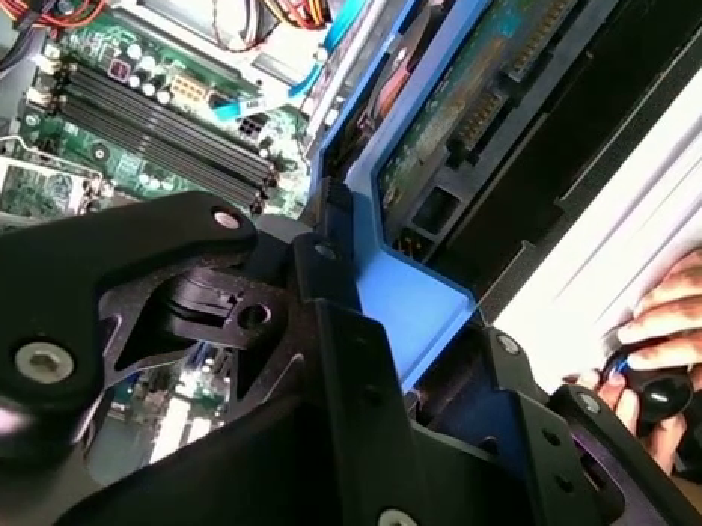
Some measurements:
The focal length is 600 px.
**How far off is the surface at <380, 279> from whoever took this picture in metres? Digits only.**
0.128

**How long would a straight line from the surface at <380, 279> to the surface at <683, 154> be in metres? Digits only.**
0.356

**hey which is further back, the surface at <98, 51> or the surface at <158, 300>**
surface at <98, 51>

